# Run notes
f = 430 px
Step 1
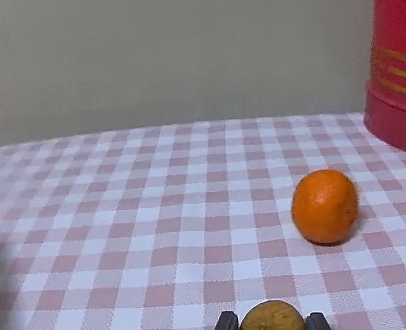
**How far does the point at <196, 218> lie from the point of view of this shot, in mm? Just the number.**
256

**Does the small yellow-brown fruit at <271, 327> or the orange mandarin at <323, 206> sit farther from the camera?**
orange mandarin

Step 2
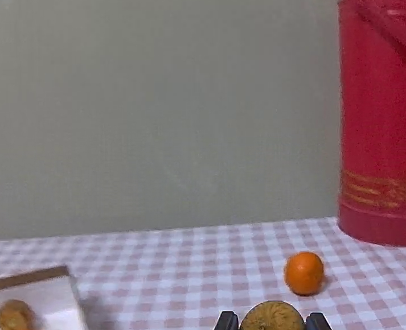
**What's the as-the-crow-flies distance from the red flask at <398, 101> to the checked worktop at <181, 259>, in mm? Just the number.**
292

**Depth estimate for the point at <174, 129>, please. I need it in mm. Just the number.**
579

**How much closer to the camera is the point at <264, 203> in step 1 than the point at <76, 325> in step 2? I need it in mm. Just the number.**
72

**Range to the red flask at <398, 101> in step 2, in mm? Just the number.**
416

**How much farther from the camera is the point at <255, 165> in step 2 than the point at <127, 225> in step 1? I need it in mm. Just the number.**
328

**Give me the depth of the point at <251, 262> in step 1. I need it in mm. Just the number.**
213

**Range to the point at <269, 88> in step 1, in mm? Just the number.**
425

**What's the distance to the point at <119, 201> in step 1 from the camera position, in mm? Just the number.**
283

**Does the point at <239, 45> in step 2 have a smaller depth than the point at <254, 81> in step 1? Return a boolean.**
False

